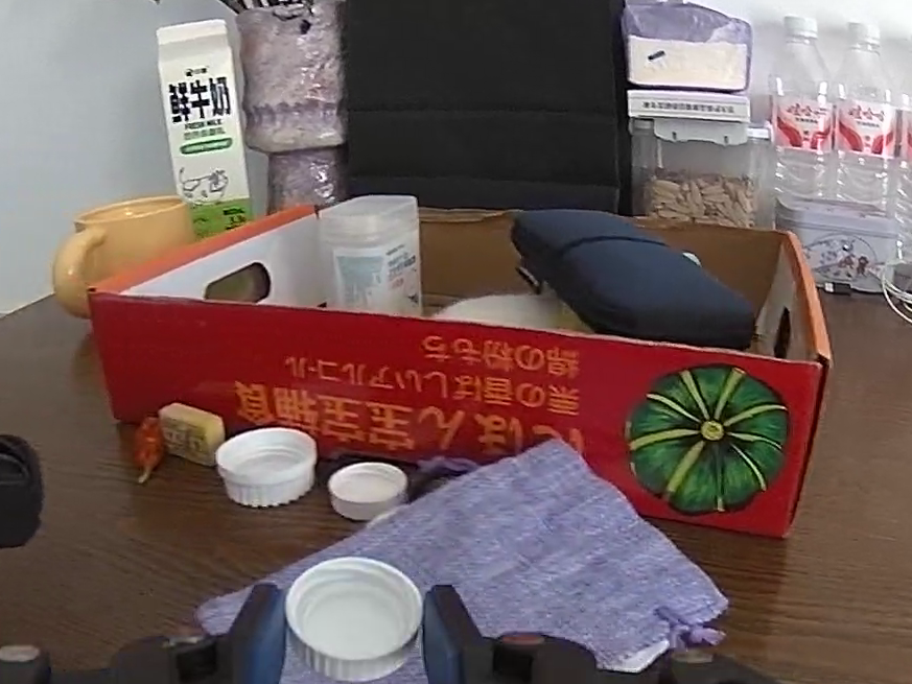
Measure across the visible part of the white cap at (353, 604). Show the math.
Actual size ≈ 2.5 cm
Endpoints: (353, 557), (353, 681)
Apparent size = 681 - 557 = 124 px
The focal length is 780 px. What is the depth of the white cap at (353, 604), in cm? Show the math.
Distance = focal length * actual size / apparent size = 780 * 2.5 / 124 = 15.7 cm
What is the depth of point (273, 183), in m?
0.775
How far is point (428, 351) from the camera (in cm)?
29.2
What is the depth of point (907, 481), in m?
0.282
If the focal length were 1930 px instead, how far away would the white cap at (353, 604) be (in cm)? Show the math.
Distance = focal length * actual size / apparent size = 1930 * 2.5 / 124 = 38.9 cm
